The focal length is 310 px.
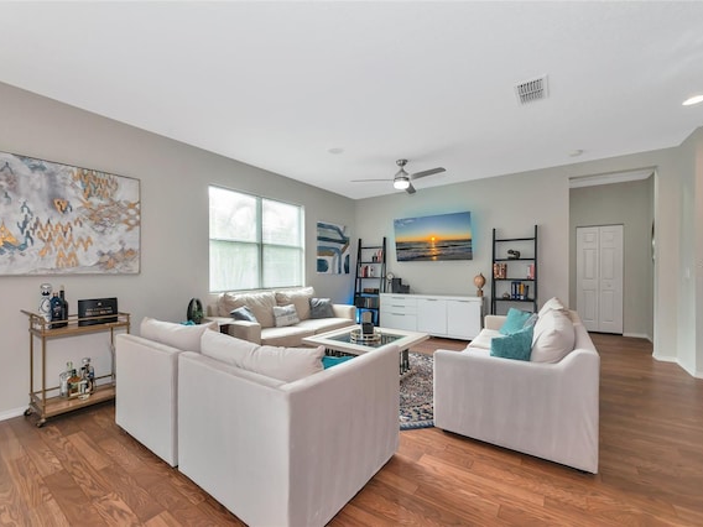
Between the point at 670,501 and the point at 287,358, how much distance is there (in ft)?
7.07

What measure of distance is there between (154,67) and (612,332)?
7.63 metres

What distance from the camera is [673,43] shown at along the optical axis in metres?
2.14

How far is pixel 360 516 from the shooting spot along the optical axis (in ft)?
5.14

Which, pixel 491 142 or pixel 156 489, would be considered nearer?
pixel 156 489

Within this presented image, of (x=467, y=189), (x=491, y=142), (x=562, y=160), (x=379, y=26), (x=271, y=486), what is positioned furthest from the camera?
(x=467, y=189)

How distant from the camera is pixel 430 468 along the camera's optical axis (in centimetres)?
195

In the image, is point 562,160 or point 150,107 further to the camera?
point 562,160

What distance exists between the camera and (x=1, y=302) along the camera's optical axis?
2477 mm

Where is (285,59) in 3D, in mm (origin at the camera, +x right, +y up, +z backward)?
(-472, 1442, -2221)

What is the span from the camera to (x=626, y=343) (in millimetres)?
5162

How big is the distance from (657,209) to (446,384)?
4152mm

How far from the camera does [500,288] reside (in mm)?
5247

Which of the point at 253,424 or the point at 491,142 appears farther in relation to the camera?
the point at 491,142

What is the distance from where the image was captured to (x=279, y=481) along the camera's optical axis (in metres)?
1.29

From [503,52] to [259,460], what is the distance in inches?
112

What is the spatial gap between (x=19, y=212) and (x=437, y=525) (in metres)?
3.71

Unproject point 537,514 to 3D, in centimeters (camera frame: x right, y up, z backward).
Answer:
(93, -126, -159)

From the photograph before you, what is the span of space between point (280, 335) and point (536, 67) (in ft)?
11.4

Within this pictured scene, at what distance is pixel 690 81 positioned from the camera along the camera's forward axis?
2.60m

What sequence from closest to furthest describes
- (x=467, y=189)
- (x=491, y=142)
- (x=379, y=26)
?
(x=379, y=26) → (x=491, y=142) → (x=467, y=189)

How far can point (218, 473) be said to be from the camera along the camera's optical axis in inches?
61.6

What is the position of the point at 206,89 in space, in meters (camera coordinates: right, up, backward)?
(-1.21, 1.44, -2.58)
